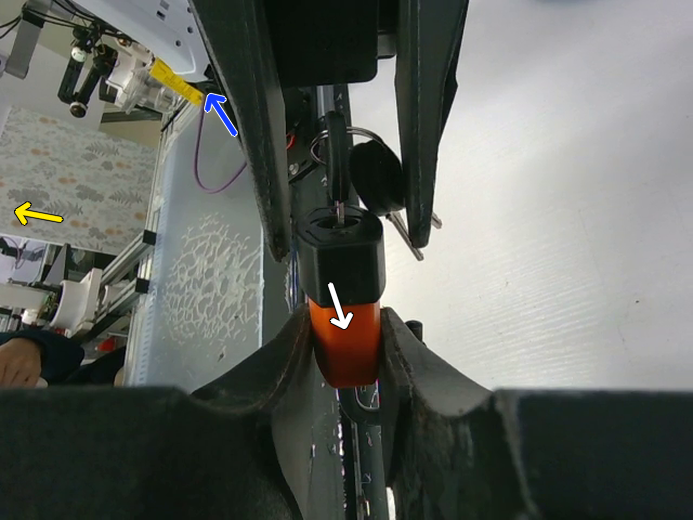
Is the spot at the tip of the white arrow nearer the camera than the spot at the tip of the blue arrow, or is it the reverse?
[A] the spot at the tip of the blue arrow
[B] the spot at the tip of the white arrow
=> [B] the spot at the tip of the white arrow
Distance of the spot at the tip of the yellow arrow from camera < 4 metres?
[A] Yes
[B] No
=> [A] Yes
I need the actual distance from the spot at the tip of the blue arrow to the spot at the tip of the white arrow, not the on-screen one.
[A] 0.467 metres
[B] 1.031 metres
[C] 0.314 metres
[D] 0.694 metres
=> [A] 0.467 metres
